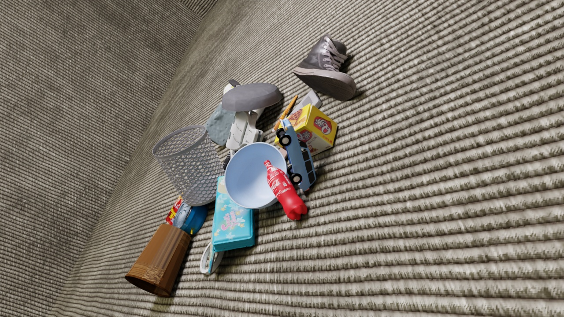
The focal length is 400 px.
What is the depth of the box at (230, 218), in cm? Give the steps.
Opposite edges: (224, 176), (224, 251)
True span across the line of sight: about 18.1 cm
Apparent span = 251 - 176 = 75 px
Distance from the camera = focal length * true span / apparent span = 400 * 18.1 / 75 = 96.5 cm
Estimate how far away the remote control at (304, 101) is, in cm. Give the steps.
Opposite edges: (272, 129), (322, 103)
True span across the line of sight: about 14.0 cm
Apparent span = sqrt((322 - 272)^2 + (129 - 103)^2) = 56 px
Distance from the camera = focal length * true span / apparent span = 400 * 14.0 / 56 = 100.0 cm
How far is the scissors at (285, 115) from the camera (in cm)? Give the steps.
Opposite edges: (298, 96), (272, 132)
True span across the line of sight: about 11.9 cm
Apparent span = sqrt((298 - 272)^2 + (132 - 96)^2) = 44 px
Distance from the camera = focal length * true span / apparent span = 400 * 11.9 / 44 = 108.2 cm
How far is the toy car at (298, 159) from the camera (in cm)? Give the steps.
Opposite edges: (284, 118), (308, 189)
True span across the line of sight: about 14.8 cm
Apparent span = sqrt((308 - 284)^2 + (189 - 118)^2) = 75 px
Distance from the camera = focal length * true span / apparent span = 400 * 14.8 / 75 = 78.9 cm
